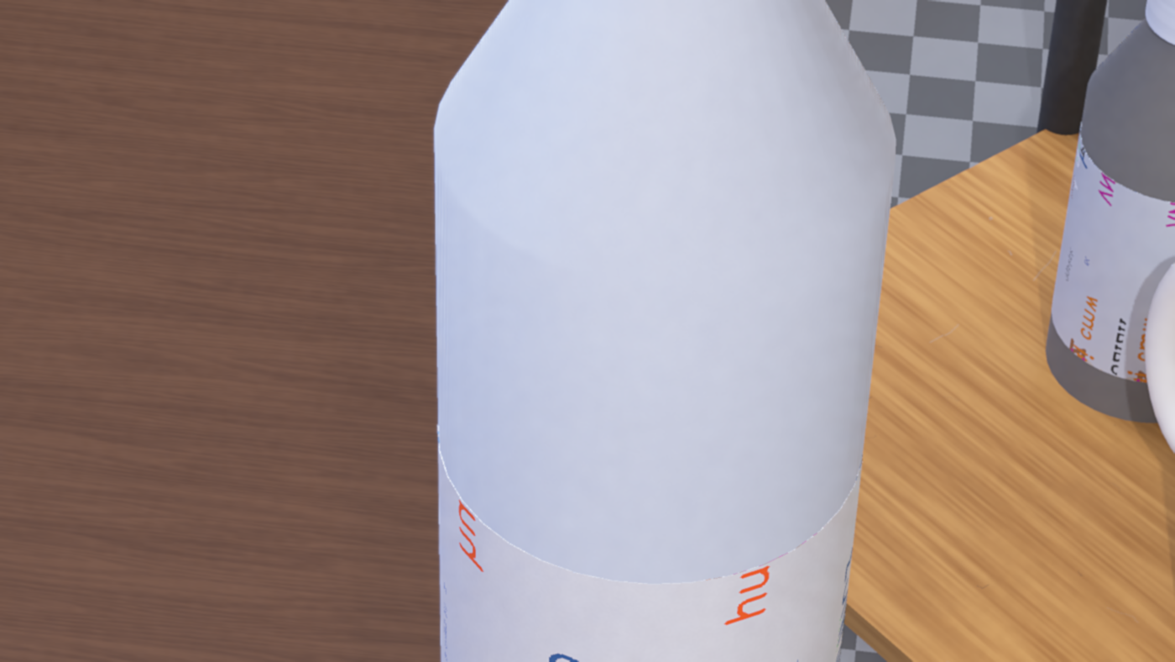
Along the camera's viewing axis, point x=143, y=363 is 85.1 inches out.
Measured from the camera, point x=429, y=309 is 87.1 inches away.
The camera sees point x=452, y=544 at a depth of 25.2 inches.
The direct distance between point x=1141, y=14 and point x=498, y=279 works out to 19.6 inches.
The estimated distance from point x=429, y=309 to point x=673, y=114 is 65.6 inches.
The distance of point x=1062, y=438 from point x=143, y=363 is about 54.2 inches.
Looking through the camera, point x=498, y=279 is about 22.6 inches away.
